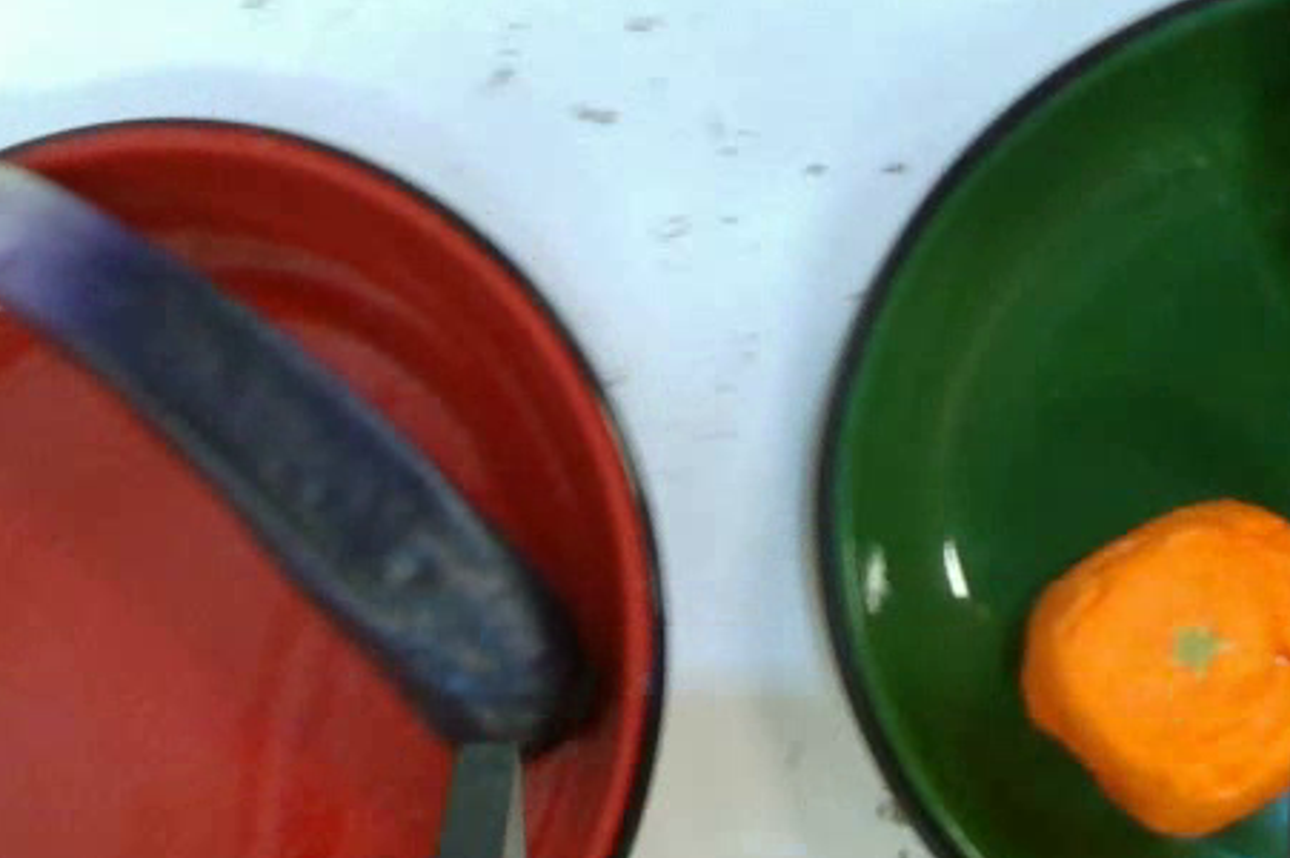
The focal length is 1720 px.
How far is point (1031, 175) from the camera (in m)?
0.36
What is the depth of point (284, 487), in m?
0.36
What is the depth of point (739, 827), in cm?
37.5
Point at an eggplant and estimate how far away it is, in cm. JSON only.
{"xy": [281, 476], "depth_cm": 36.2}
